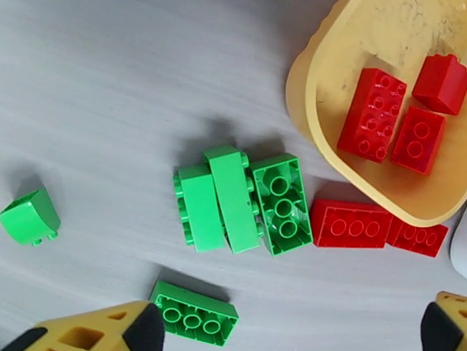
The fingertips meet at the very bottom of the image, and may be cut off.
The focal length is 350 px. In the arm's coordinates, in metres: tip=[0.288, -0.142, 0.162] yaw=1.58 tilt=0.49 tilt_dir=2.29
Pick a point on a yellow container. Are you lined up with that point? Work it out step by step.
Yellow container: pixel (303, 96)
Where the gripper would land: (205, 209)
Offset right in the picture ≈ 0.047 m
Offset up in the picture ≈ 0.066 m
Picture right, in the arm's axes = (cos(yaw), sin(yaw)) = (cos(1.58), sin(1.58)) = (-0.009, 1.000)
Picture up, in the arm's axes = (-sin(yaw), cos(yaw)) = (-1.000, -0.009)
Move = offset right · picture right + offset up · picture up = 0.047 · (-0.009, 1.000) + 0.066 · (-1.000, -0.009) = (-0.066, 0.046) m
New position = tip + move = (0.288, -0.142) + (-0.066, 0.046) = (0.222, -0.096) m
Length of the move = √((-0.066)² + 0.046²) = 0.080 m
Lined up (within 0.02 m)? 0.080 ≥ 0.02, so no
